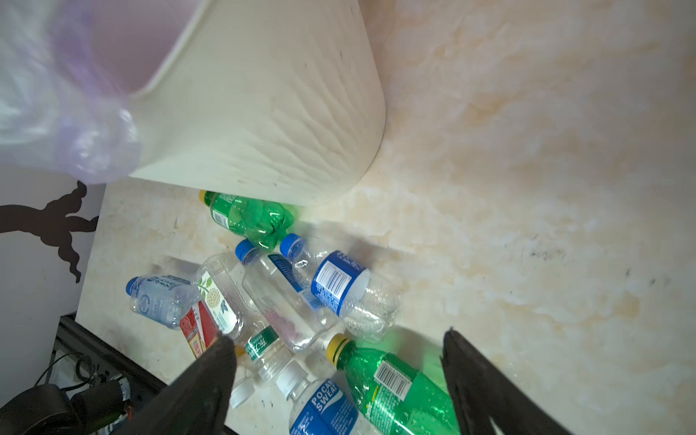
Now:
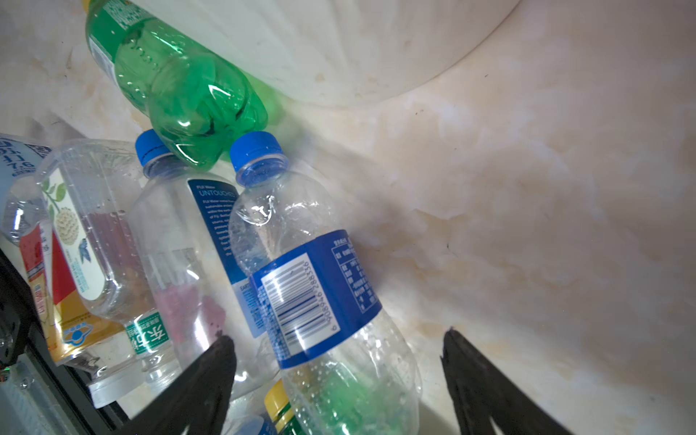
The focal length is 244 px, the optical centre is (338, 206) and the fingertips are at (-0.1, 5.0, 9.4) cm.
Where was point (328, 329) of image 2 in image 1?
[347, 280]
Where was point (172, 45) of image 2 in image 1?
[251, 202]
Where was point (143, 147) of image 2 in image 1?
[240, 250]
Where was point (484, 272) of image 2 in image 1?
[405, 251]
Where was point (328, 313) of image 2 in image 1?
[344, 275]
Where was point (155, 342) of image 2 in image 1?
[261, 349]
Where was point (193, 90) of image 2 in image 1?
[264, 216]
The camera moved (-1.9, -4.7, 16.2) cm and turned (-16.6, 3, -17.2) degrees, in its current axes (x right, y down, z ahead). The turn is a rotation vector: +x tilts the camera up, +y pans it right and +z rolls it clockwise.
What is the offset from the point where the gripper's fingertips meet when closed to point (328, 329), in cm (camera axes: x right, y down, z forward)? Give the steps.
Same point in image 1: (347, 280)
Lens distortion: small
With the camera's turn undone = (347, 280) rotated by (16.6, -3, 17.2) degrees = (323, 206)
Shift in y = 206 - 329 = -123 px
Pixels from centre = 206 - 206 = 0 px
Depth = (focal length × move down - pixels from centre × move ahead) / shift = (244 × (-4.7) - 0 × 16.2) / (-123) = (-1146.8 - 0) / (-123) = -1146.8 / (-123) = 9.3 cm
Right of the camera ≈ -0.4 cm
Down from the camera ≈ 4.4 cm
Offset = (right, down, depth) - fingertips = (-0.4, 4.4, 9.3) - (-0.1, 5.0, 9.4) = (-0.3, -0.6, -0.1) cm
Between the fingers? yes
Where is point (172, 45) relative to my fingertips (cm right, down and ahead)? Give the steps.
Same point in image 1: (251, 202)
Lens distortion: small
With the camera's turn undone = (251, 202) rotated by (16.6, -3, 17.2) degrees = (247, 98)
Shift in x = 247 - 172 = 75 px
Pixels from centre = 247 - 338 = -91 px
Depth = (focal length × move right - pixels from centre × move ahead) / shift = (244 × (-1.9) - (-91) × 16.2) / 75 = (-463.6 - (-1474.2)) / 75 = 1010.6 / 75 = 13.5 cm
Right of the camera ≈ -9.2 cm
Down from the camera ≈ -8.3 cm
Offset = (right, down, depth) - fingertips = (-9.2, -8.3, 13.5) - (-0.1, 5.0, 9.4) = (-9.1, -13.3, 4.1) cm
Between the fingers? no
